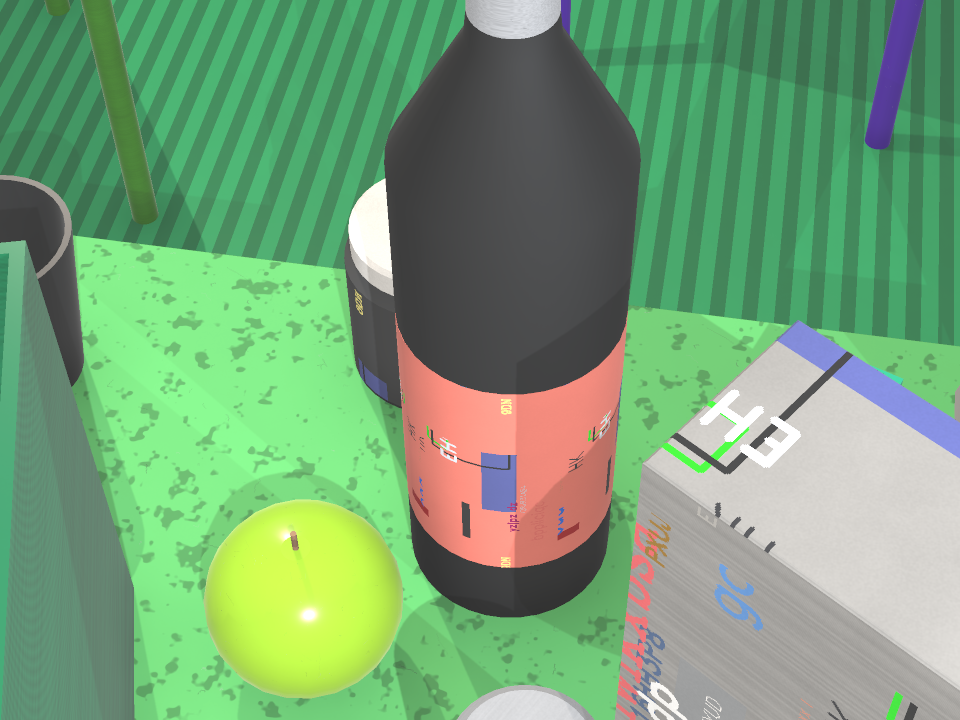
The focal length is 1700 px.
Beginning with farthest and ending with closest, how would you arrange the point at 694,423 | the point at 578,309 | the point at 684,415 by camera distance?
the point at 684,415 → the point at 578,309 → the point at 694,423

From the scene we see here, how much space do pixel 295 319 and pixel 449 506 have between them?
197 millimetres

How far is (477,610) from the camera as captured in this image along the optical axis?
73.5 cm

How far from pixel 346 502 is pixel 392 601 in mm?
100

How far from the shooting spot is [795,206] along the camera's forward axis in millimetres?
1831

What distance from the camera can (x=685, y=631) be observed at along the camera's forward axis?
0.43 m

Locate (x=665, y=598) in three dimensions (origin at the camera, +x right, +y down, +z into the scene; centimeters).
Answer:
(4.7, 6.0, 42.9)

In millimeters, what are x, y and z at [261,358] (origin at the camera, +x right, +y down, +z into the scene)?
(-106, -1, 829)

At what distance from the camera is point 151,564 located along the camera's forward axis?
2.473 feet

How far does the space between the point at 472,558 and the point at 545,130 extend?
0.23m

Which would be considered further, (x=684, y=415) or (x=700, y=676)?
(x=684, y=415)

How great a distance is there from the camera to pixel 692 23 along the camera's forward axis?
2.03m

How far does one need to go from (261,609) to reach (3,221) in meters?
0.25

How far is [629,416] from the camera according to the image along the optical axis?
31.64 inches

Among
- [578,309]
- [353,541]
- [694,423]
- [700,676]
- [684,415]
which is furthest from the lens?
[684,415]

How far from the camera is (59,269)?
752mm

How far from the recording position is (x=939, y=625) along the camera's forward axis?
1.209 ft

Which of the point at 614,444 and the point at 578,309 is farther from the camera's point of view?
the point at 614,444

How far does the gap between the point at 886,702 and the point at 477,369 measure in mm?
253

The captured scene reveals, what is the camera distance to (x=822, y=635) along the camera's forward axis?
1.265 ft

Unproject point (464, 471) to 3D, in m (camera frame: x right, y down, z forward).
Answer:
(-0.006, 0.043, 0.658)

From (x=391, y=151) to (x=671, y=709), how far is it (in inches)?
8.54
